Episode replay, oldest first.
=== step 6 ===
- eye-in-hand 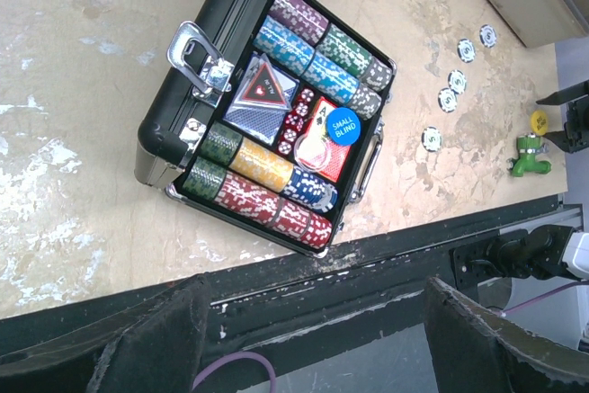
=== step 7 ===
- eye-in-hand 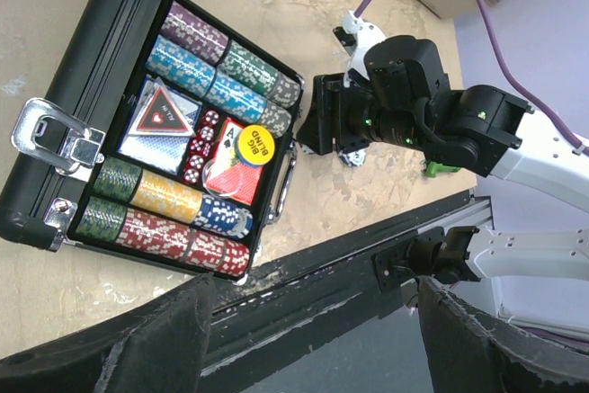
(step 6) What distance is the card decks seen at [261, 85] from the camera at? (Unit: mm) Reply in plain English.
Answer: Maybe 444 millimetres.
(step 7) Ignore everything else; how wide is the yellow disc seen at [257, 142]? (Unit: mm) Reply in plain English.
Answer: I'd say 49 millimetres.
